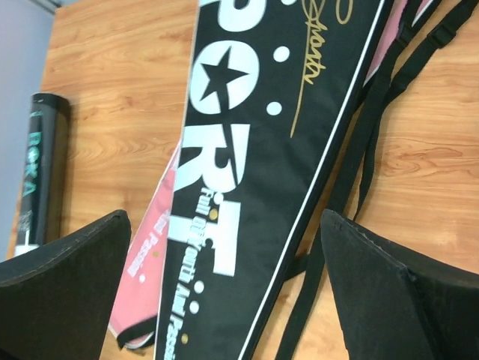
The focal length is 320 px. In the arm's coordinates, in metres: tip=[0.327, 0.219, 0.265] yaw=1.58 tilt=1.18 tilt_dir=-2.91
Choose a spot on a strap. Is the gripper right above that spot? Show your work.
Strap: at (443, 34)
Going straight down, the gripper lands at: (328, 239)
Error right in the image ≈ 0.137 m
Error up in the image ≈ 0.199 m
Image right, in the arm's axes = (cos(yaw), sin(yaw)) = (cos(1.58), sin(1.58)) = (-0.009, 1.000)
Image up, in the arm's axes = (-sin(yaw), cos(yaw)) = (-1.000, -0.009)
Move = error right × image right + error up × image up = 0.137 × (-0.009, 1.000) + 0.199 × (-1.000, -0.009) = (-0.200, 0.135) m
Goal = tip + move = (0.327, 0.219) + (-0.200, 0.135) = (0.127, 0.354) m
Length of the move = √((-0.200)² + 0.135²) = 0.241 m
Lined up (within 0.02 m)? 0.241 ≥ 0.02, so no
